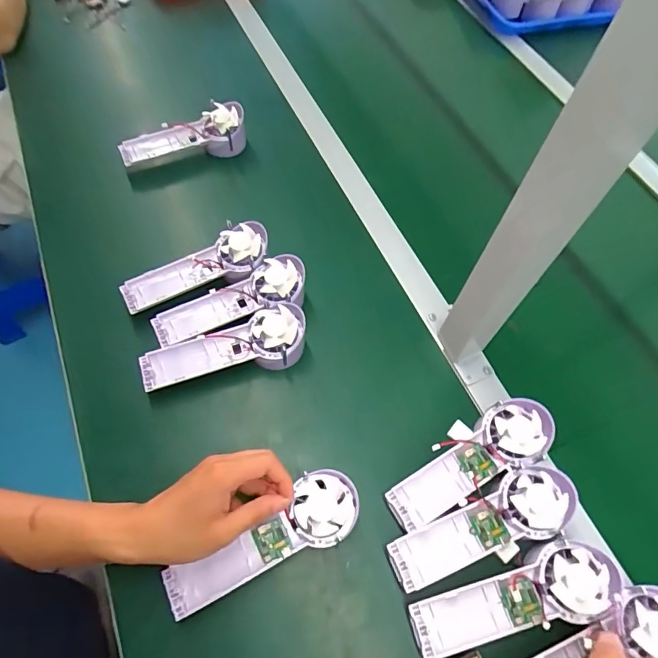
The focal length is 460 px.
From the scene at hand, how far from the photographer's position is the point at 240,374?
20.52 inches

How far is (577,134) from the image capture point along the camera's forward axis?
0.299m

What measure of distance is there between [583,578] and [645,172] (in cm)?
55.2

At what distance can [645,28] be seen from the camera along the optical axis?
23.9 centimetres

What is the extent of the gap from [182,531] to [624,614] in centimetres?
37.5

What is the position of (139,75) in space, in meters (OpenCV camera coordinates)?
(-0.349, -0.466, 0.851)

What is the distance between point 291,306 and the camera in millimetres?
510

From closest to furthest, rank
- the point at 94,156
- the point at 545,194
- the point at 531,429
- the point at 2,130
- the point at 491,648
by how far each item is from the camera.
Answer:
the point at 545,194
the point at 491,648
the point at 531,429
the point at 94,156
the point at 2,130

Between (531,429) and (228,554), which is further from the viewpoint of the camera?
(531,429)

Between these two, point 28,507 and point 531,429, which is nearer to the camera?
point 28,507

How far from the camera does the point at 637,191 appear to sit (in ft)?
2.155

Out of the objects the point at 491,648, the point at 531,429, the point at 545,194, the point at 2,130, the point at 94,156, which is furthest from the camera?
the point at 2,130

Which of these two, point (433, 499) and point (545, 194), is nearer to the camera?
point (545, 194)

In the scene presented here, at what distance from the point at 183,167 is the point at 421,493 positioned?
523 mm

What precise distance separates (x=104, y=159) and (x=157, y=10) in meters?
0.360

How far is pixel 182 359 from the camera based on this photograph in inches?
19.16

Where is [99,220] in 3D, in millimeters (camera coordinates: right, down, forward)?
(-317, -150, 639)

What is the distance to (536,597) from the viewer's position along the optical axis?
0.398 metres

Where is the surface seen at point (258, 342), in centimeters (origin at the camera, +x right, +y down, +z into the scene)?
(-7.5, 1.4, 49.2)

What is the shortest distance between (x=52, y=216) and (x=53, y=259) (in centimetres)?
5.9

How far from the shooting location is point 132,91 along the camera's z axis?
854 millimetres

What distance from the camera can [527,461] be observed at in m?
0.447

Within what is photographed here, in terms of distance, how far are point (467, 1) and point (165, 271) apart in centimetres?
85.6
